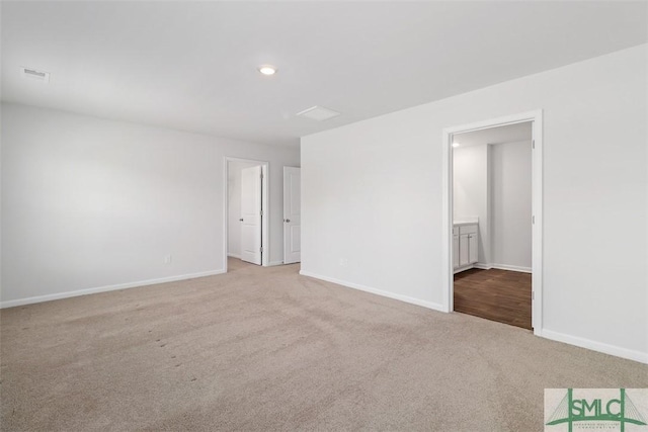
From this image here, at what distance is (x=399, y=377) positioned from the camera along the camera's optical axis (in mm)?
2180

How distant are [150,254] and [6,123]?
2.27 m

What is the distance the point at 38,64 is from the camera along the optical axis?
2682mm

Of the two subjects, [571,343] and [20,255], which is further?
[20,255]

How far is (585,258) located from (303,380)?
8.20 feet

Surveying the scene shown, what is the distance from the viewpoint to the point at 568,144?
269 centimetres

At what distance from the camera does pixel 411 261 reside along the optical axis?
12.7 feet

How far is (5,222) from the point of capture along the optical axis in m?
3.70

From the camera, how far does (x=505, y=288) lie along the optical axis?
4559mm

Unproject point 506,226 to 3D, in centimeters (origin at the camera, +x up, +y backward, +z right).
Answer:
(-20, -607, 354)

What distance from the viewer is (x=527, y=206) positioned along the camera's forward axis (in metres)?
5.81

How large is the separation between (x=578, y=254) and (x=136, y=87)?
4.43 m

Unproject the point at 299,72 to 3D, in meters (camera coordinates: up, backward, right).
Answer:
(1.31, -2.85, -0.23)

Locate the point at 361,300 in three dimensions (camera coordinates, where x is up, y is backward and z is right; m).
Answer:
(-1.07, -3.96, 0.48)

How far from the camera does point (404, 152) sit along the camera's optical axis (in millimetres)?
3938

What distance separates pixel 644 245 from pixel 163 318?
4337 millimetres

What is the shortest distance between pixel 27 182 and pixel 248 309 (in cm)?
312

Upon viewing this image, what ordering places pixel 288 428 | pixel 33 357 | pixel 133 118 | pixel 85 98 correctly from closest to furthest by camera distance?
pixel 288 428 → pixel 33 357 → pixel 85 98 → pixel 133 118

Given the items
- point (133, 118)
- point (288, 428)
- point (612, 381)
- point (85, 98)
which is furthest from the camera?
point (133, 118)

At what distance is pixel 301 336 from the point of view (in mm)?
2867

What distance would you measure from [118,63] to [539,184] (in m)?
3.84

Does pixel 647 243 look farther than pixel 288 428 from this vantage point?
Yes
